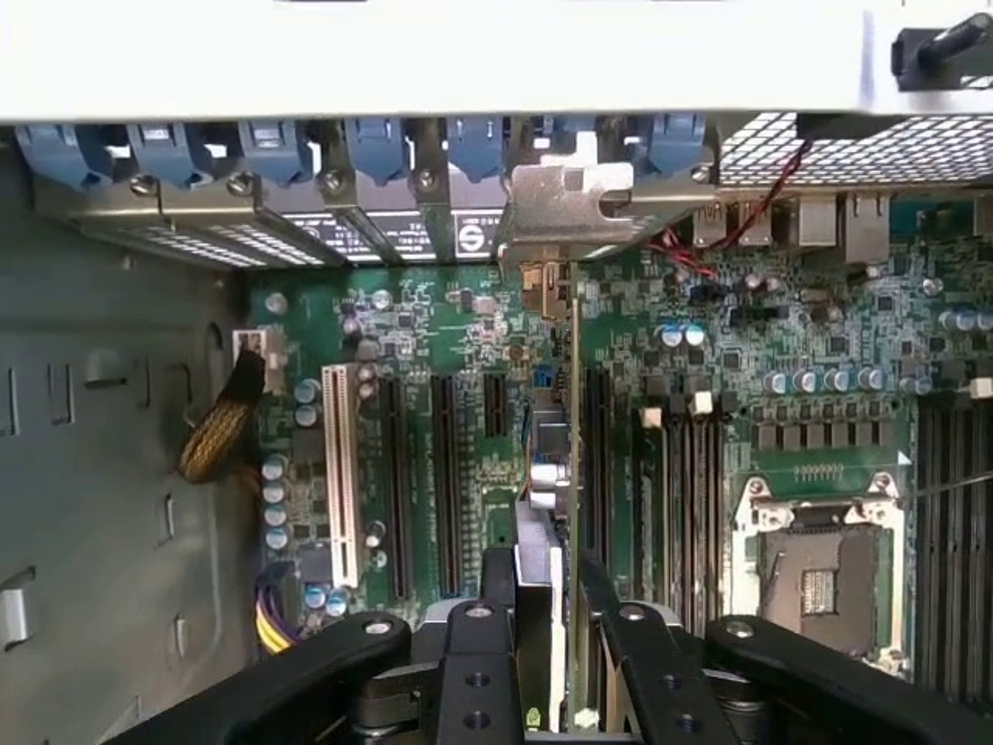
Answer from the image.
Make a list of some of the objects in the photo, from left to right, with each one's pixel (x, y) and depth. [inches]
1. blue plastic latch: [76, 157], 4.6 in
2. blue plastic latch: [177, 154], 4.6 in
3. blue plastic latch: [278, 152], 4.7 in
4. white pci slot: [339, 407], 9.1 in
5. blue plastic latch: [377, 148], 4.7 in
6. black memory slot: [394, 430], 9.4 in
7. black expansion slot: [444, 416], 9.5 in
8. blue plastic latch: [475, 143], 4.8 in
9. black expansion slot: [494, 385], 9.3 in
10. blue plastic latch: [560, 123], 5.1 in
11. black expansion slot: [596, 429], 9.6 in
12. black memory slot: [641, 481], 9.9 in
13. blue plastic latch: [671, 145], 4.8 in
14. red wire: [671, 246], 9.2 in
15. black memory slot: [672, 534], 9.9 in
16. black memory slot: [714, 429], 9.7 in
17. green motherboard: [748, 430], 9.9 in
18. black expansion slot: [953, 640], 10.3 in

